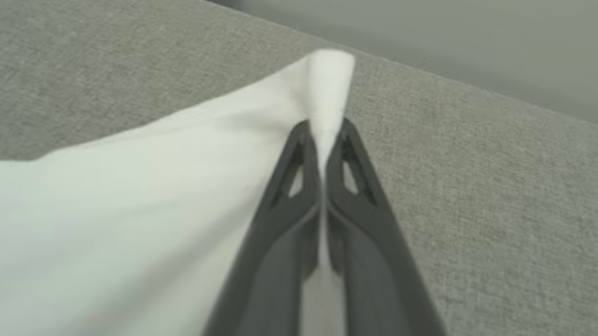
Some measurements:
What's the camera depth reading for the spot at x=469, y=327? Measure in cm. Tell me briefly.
It's roughly 16.4 centimeters from the lens.
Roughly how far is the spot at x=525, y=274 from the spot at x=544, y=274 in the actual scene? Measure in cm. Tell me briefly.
Best guess: 0.8 centimeters.
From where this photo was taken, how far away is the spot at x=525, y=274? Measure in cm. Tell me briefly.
I'd estimate 18.0 centimeters.
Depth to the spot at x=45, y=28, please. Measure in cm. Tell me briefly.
I'd estimate 20.4 centimeters.
